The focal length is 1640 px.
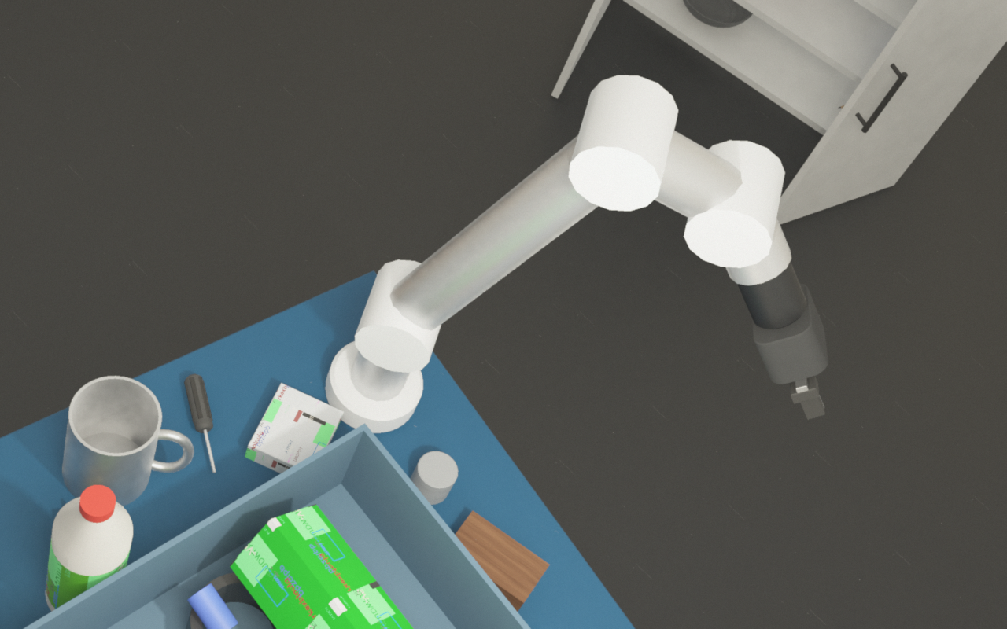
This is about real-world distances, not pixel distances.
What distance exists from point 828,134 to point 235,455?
5.015 ft

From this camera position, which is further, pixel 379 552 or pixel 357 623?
pixel 379 552

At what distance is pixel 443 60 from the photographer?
10.210 ft

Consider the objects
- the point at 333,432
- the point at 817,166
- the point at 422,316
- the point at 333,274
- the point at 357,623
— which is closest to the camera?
the point at 357,623

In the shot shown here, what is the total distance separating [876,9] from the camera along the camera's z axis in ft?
9.922

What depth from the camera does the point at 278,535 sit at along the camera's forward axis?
150.4 centimetres

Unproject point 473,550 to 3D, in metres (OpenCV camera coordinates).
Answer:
(-0.031, 0.239, 1.661)

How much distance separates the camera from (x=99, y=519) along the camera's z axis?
1408mm

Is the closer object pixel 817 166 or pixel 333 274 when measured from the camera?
pixel 333 274

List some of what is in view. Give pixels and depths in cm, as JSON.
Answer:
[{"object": "bottle", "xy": [86, 545], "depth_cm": 143.0}, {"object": "box", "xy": [293, 429], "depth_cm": 169.5}]

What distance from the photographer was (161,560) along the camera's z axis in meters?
1.503

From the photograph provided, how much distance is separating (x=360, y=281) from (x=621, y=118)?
1.915ft

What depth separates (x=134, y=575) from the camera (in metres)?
1.483

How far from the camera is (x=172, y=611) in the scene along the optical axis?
5.190 ft

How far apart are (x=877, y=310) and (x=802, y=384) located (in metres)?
1.611

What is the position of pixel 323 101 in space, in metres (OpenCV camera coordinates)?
(-0.326, -0.387, 2.979)

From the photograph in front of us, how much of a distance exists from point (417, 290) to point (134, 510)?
1.184ft

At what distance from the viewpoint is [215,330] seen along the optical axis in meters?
2.661
